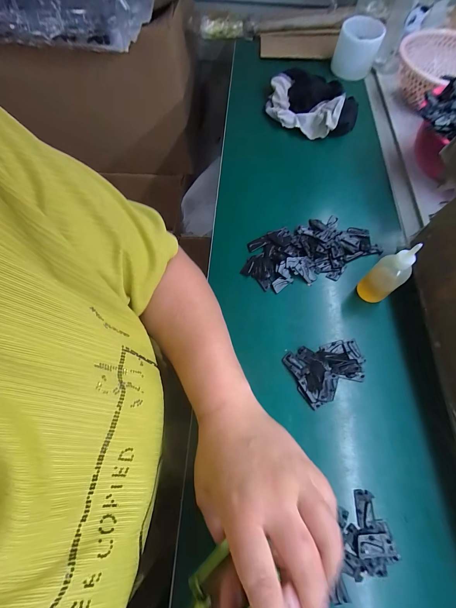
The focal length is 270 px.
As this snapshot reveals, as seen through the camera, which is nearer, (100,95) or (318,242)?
(318,242)

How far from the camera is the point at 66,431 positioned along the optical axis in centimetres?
17.2

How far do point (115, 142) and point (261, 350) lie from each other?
88.2 centimetres

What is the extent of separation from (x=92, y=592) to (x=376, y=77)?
2.846 feet

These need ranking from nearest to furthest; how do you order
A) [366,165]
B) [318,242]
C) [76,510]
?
[76,510], [318,242], [366,165]

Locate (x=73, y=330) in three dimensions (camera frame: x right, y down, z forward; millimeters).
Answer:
(-104, 18, 180)

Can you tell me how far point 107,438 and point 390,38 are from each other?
2.755ft

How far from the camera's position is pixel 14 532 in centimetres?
13.7

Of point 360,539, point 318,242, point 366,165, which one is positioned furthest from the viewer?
point 366,165

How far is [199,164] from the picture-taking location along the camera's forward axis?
1.115 metres

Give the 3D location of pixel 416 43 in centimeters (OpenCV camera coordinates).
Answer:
(35.1, -48.5, 49.9)

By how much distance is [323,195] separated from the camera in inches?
23.79

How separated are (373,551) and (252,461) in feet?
0.589

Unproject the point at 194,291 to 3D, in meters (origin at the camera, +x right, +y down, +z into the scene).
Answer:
(-0.038, -0.014, 0.296)

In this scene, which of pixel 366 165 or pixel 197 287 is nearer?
pixel 197 287

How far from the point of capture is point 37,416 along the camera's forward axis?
0.530ft

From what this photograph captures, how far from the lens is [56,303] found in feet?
0.555

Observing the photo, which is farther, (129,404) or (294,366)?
(294,366)

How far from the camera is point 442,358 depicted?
339 millimetres

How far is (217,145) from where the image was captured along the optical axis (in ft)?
3.405

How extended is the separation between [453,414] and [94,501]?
0.382 m

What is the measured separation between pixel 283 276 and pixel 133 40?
2.140 feet

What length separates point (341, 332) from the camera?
0.354 m
